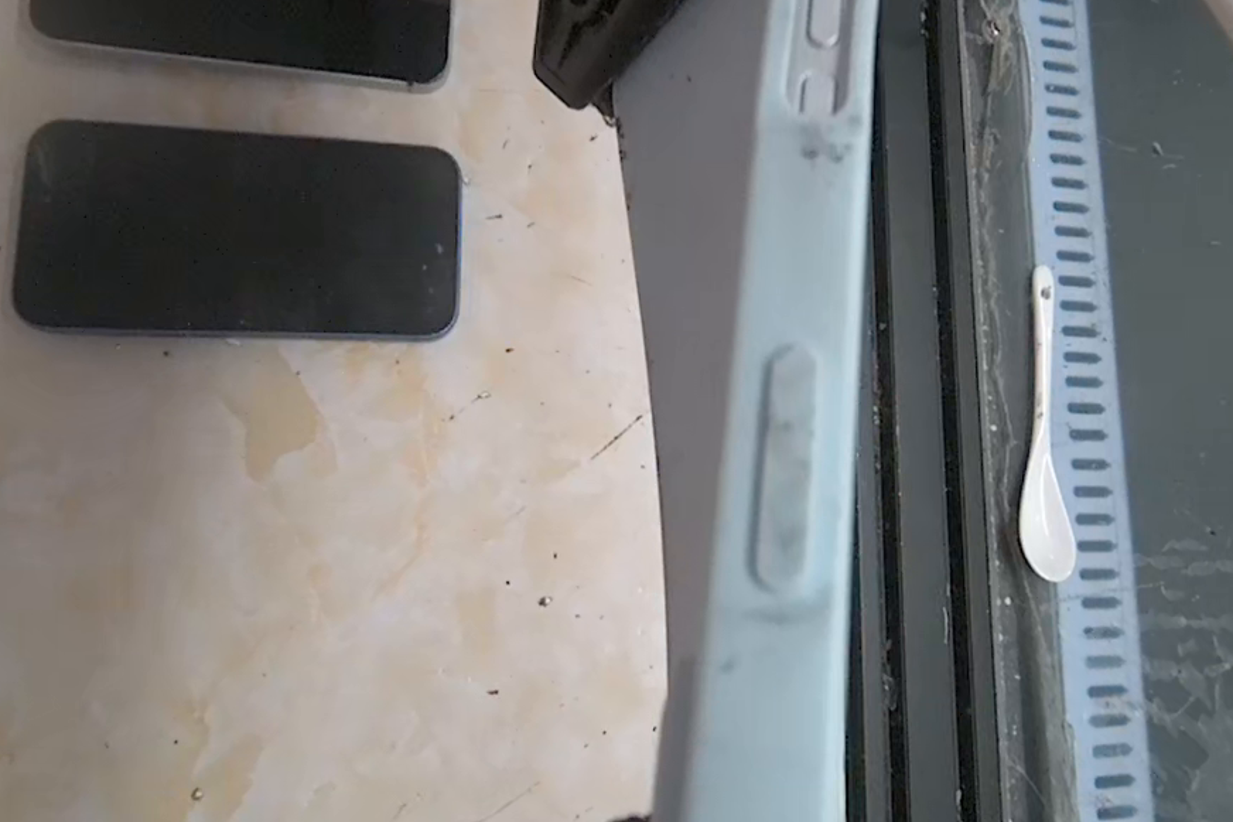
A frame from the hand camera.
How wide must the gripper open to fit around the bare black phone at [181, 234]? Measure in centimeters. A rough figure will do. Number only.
7

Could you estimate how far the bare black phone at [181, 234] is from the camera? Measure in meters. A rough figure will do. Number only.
0.34

